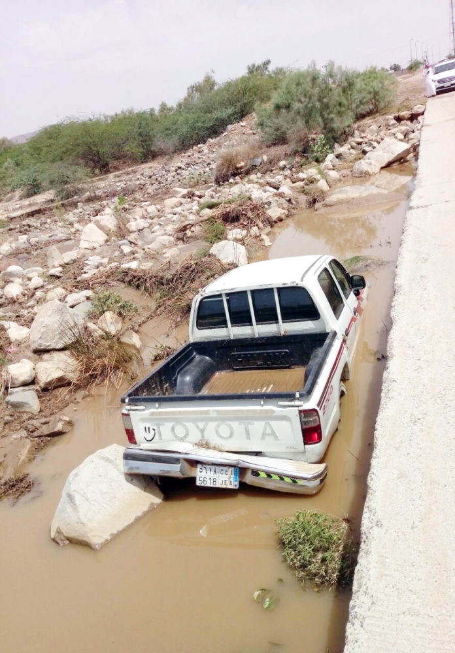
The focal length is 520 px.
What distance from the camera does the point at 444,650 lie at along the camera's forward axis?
240 centimetres

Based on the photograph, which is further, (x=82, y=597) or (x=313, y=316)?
(x=313, y=316)

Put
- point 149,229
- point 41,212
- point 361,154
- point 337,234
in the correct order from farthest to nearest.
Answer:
point 41,212 → point 361,154 → point 149,229 → point 337,234

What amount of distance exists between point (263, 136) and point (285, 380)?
20752mm

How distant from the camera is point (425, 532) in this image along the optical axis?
3.04m

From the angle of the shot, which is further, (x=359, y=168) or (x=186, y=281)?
(x=359, y=168)

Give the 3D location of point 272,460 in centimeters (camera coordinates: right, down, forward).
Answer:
(35, 105, 405)

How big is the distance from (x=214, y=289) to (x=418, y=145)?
14.6 metres

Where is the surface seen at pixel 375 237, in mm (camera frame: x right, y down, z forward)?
(3316, -1999, 11625)

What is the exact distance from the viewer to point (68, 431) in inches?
262

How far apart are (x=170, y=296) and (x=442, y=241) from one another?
4949mm

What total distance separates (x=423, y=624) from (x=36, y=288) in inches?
429

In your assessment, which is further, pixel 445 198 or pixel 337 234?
pixel 337 234

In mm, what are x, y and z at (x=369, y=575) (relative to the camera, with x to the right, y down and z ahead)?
(790, 1385, 2883)

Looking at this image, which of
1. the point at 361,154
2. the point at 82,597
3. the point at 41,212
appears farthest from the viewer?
the point at 41,212

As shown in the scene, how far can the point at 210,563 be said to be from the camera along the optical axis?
3.97 metres

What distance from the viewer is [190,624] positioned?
137 inches

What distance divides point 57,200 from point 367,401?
78.9 feet

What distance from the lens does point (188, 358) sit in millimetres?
5504

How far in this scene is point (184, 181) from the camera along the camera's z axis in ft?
77.9

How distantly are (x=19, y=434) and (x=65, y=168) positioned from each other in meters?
25.8

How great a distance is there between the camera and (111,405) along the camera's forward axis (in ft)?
23.4

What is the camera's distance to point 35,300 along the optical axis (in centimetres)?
1089
